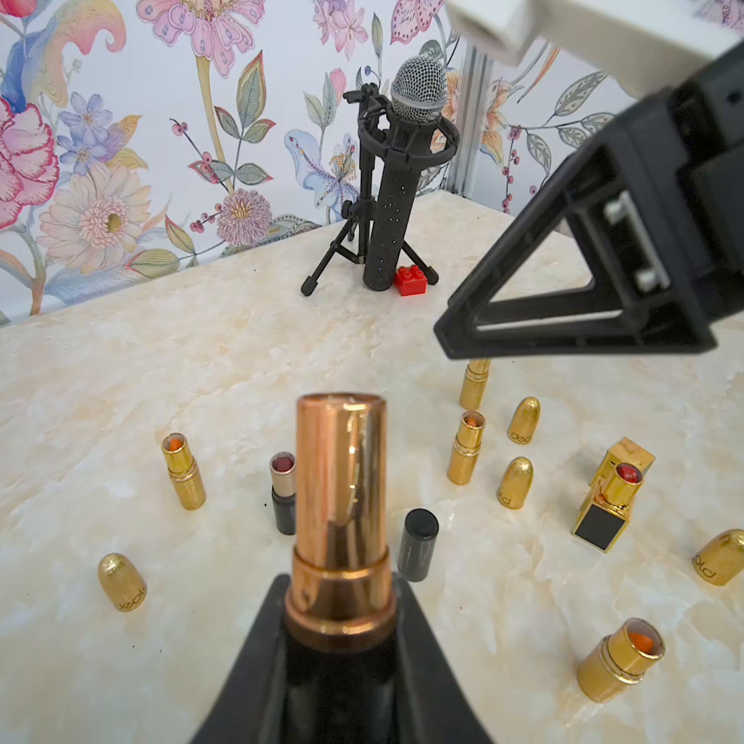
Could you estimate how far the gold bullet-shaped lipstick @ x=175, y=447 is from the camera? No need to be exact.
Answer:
27 cm
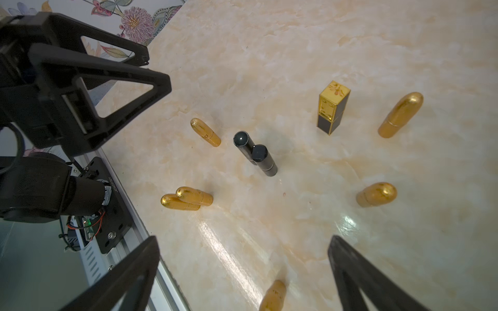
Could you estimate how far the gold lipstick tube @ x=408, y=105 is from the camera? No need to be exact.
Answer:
17 cm
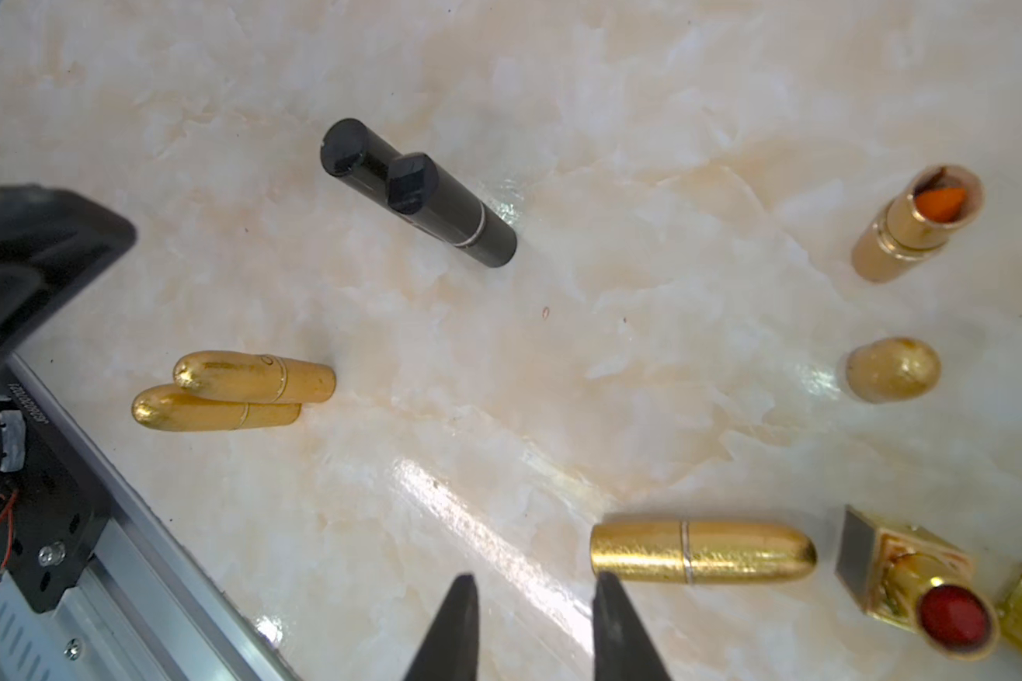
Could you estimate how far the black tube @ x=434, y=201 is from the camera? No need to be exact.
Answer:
17 cm
